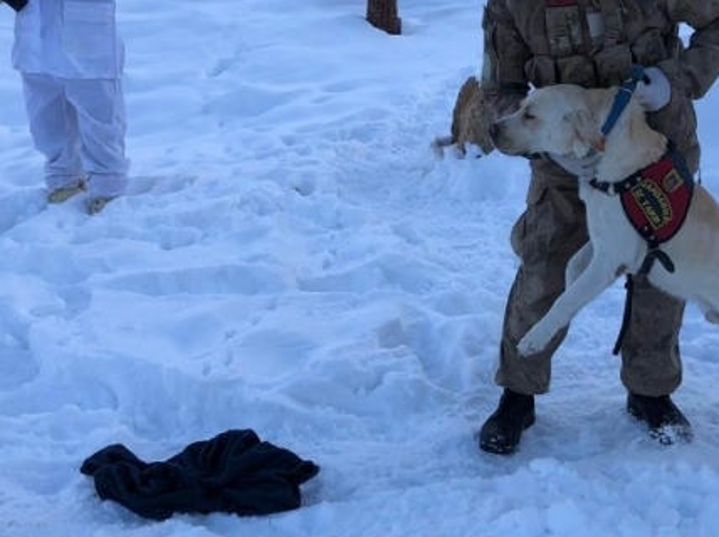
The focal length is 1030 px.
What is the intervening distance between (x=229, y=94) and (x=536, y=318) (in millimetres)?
5032

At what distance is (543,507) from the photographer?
296cm

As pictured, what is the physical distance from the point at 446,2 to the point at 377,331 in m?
7.26

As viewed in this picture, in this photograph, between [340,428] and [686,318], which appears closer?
[340,428]

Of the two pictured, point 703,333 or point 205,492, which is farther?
point 703,333

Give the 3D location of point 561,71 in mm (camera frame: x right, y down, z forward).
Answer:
(663, -646, 3291)

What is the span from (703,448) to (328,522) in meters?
1.30

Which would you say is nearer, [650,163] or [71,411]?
[650,163]

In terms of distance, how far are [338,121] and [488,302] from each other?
108 inches

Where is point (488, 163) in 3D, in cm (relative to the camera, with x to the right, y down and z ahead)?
(77, -63, 607)

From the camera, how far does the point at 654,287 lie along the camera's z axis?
3365mm

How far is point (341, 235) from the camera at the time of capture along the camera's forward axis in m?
5.46

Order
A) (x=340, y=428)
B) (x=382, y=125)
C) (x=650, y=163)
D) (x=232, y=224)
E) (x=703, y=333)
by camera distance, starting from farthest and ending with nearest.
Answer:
(x=382, y=125), (x=232, y=224), (x=703, y=333), (x=340, y=428), (x=650, y=163)

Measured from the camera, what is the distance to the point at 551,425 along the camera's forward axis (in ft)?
12.1

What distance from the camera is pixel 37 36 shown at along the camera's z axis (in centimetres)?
582

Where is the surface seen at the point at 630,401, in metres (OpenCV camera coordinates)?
(0.97, 0.48, 3.62)

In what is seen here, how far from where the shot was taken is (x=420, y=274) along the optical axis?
16.3 ft

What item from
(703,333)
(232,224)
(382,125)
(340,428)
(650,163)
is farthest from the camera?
(382,125)

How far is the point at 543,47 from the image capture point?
3302 millimetres

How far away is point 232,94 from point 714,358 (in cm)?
482

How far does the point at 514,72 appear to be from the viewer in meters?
3.43

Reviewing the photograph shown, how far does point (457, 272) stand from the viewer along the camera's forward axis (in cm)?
501

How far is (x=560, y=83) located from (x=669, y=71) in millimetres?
362
